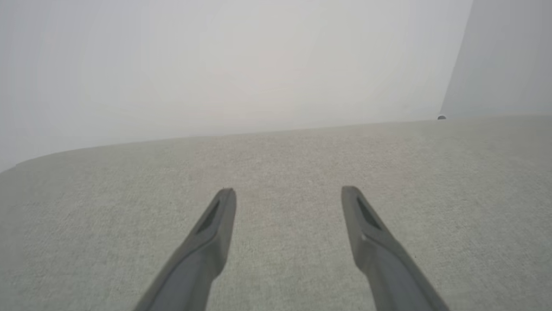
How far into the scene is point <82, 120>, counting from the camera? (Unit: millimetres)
603
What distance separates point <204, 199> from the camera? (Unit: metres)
0.279
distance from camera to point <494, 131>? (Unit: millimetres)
397
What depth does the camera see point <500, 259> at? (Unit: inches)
7.8
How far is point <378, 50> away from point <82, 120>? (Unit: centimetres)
68.6
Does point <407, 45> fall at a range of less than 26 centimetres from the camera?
No.
